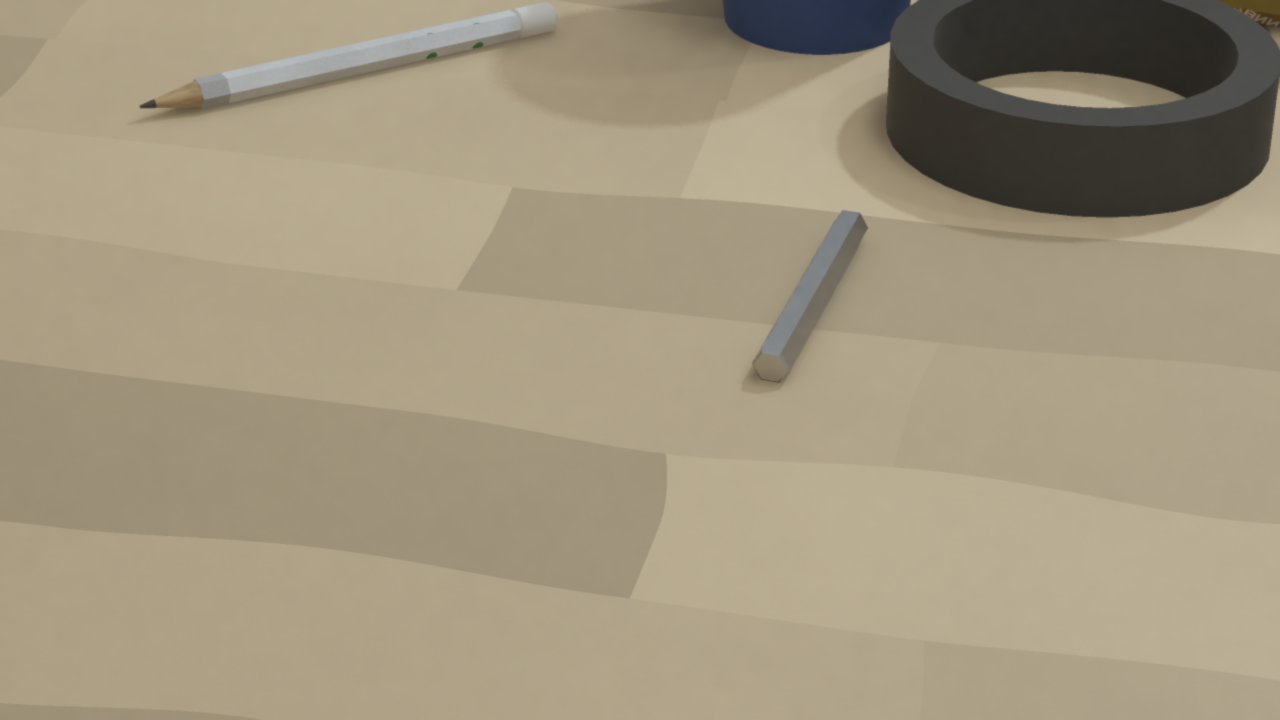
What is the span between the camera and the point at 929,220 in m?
0.675

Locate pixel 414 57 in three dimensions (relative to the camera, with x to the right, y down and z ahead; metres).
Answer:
(-0.060, -0.080, 0.752)

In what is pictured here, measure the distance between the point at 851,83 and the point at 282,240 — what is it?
0.168 meters

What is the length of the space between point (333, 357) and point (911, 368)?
126mm

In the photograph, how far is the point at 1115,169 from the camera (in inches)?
26.42

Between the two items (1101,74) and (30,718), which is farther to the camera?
(1101,74)

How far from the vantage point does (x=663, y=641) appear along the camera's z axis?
0.524 meters

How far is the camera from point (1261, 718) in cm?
50.5

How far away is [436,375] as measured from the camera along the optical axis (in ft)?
1.999

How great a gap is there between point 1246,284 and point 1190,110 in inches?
1.96

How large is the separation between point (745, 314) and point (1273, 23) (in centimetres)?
22.5

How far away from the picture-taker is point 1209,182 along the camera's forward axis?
2.235 feet

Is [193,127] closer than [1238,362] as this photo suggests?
No

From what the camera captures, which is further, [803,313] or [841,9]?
[841,9]

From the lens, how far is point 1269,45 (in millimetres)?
708

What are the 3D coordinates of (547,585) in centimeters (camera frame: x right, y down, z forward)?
(-1.8, 4.3, 54.0)

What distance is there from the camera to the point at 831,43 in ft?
2.490
